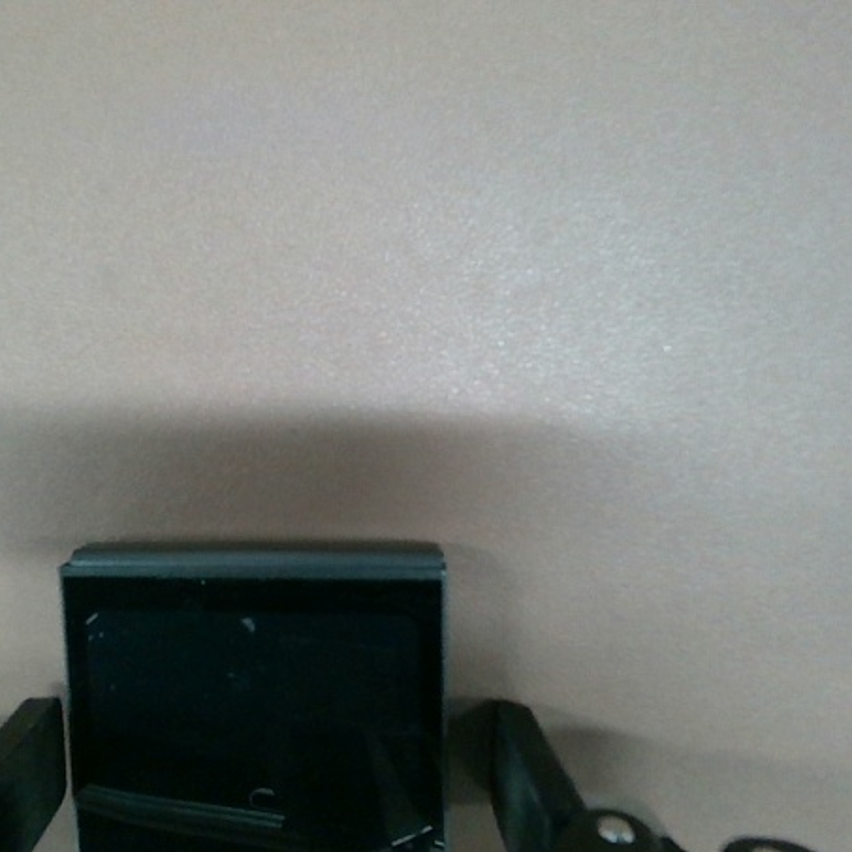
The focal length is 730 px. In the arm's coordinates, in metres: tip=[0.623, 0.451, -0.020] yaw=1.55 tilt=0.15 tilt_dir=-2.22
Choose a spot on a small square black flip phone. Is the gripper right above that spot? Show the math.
Small square black flip phone: at (254, 725)
Going straight down, the gripper lands at: (284, 719)
Gap right in the image: about 0.001 m
Gap up in the image: about 0.011 m
Image right, in the arm's axes = (cos(yaw), sin(yaw)) = (cos(1.55), sin(1.55)) = (0.021, 1.000)
Image up, in the arm's axes = (-sin(yaw), cos(yaw)) = (-1.000, 0.021)
Move = gap right * image right + gap up * image up = 0.001 * (0.021, 1.000) + 0.011 * (-1.000, 0.021) = (-0.011, 0.001) m
Goal = tip + move = (0.623, 0.451) + (-0.011, 0.001) = (0.612, 0.452) m
Length of the move = sqrt((-0.011)^2 + 0.001^2) = 0.011 m
Lined up (within 0.02 m)? 0.011 < 0.02, so yes
